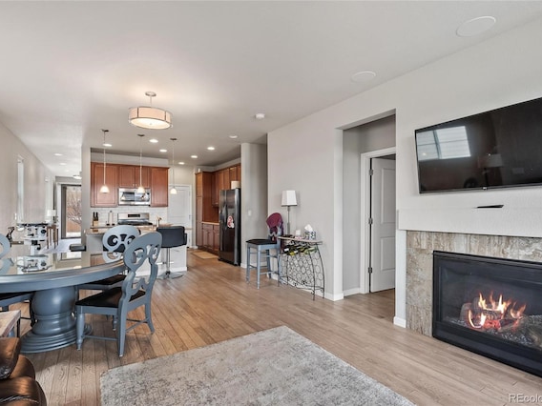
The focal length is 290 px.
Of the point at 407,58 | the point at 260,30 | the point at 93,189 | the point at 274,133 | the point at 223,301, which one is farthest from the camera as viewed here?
the point at 93,189

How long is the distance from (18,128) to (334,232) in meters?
5.74

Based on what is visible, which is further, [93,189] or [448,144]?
[93,189]

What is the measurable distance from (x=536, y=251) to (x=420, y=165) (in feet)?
3.83

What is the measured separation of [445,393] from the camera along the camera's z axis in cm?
209

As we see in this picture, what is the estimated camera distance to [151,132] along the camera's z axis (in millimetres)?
5630

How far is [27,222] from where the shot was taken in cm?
680

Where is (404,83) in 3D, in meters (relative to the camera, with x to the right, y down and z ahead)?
(1.46, -1.32, 3.27)

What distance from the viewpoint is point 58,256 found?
3030mm

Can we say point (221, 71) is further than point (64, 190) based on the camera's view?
No

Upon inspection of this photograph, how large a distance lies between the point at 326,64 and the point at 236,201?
4.13 m

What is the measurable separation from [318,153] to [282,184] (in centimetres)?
106

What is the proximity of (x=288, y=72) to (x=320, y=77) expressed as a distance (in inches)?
15.0

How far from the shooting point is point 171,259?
5.96m

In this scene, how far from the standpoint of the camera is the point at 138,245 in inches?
106

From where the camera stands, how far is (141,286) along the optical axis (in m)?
2.86

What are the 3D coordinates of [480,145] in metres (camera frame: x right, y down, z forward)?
(1.80, -0.50, 2.57)

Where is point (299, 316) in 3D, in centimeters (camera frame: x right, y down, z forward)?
(34, 138, 358)

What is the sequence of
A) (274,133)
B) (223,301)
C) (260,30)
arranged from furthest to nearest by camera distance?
1. (274,133)
2. (223,301)
3. (260,30)

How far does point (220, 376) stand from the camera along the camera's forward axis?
2.27 m

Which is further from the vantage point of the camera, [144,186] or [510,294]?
[144,186]

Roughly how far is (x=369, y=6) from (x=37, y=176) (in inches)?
383

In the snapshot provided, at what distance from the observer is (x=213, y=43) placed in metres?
2.58
